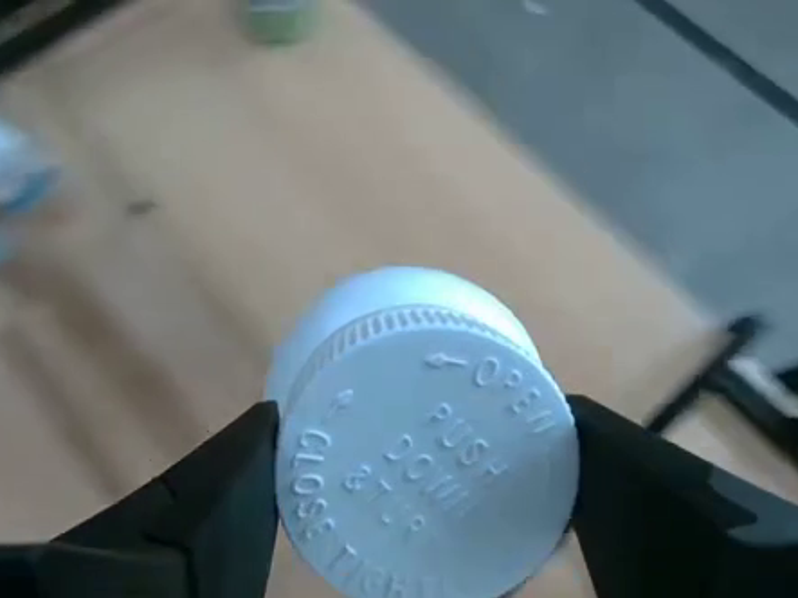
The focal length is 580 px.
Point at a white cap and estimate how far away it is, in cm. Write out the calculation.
Pixel: (427, 442)
Edge pixels: (278, 455), (572, 425)
Span in pixels = sqrt((572 - 278)^2 + (455 - 425)^2) = 296 px
True span: about 4.6 cm
Distance from the camera = focal length * true span / span in pixels = 580 * 4.6 / 296 = 9.0 cm
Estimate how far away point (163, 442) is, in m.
0.440
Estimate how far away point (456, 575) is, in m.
0.096
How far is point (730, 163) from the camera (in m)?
1.328
